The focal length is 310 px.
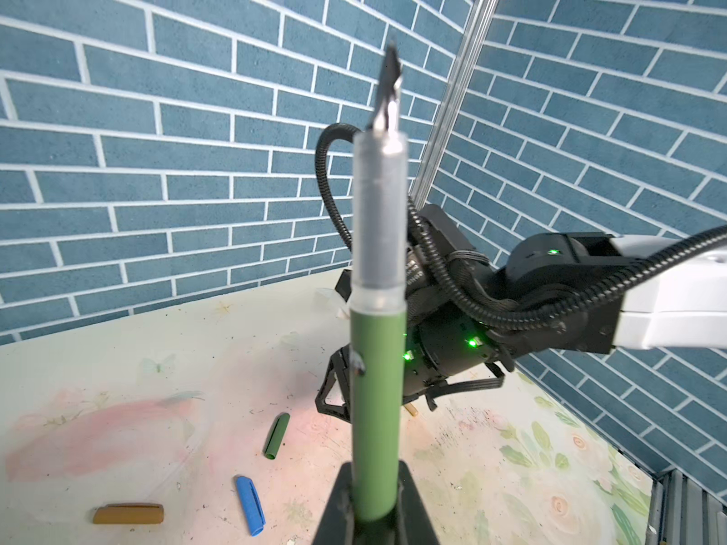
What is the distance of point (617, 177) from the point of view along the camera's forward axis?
0.54m

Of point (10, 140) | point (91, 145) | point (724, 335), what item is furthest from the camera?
point (91, 145)

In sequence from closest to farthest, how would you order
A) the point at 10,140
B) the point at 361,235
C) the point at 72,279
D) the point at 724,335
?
1. the point at 361,235
2. the point at 724,335
3. the point at 10,140
4. the point at 72,279

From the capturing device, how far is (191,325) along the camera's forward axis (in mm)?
506

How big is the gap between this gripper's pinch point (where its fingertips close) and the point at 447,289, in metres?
0.13

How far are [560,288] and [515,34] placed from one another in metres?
0.65

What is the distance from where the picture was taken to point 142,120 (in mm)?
393

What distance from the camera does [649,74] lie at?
493 mm

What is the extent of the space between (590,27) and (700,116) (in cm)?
22.0

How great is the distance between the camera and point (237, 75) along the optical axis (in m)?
0.43

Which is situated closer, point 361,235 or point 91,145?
point 361,235

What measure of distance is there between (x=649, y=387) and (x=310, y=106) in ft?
2.52

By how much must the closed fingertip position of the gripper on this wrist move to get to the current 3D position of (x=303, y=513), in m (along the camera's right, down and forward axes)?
(-0.069, 0.199, 0.242)

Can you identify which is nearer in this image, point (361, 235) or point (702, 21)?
point (361, 235)

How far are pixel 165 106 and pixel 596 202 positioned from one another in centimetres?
69.6

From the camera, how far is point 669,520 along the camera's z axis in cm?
44.3

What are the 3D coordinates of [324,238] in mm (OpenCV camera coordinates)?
(-88, -68, 700)

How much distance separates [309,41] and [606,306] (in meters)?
0.50

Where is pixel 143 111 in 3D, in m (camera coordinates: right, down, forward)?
(-0.262, -0.179, 0.390)

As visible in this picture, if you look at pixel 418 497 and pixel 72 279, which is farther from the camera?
pixel 72 279

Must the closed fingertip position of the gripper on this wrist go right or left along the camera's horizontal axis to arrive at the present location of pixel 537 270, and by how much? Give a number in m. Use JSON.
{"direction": "right", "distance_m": 0.104}

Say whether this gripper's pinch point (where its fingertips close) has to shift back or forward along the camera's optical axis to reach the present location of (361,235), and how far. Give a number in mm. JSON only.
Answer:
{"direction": "back", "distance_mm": 32}

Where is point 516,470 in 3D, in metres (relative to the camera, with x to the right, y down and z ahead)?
(0.238, 0.288, 0.445)

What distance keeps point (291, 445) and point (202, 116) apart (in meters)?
0.43

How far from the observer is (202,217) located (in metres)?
0.50

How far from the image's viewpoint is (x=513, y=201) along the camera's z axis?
26.34 inches

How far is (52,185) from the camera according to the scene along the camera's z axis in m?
0.37
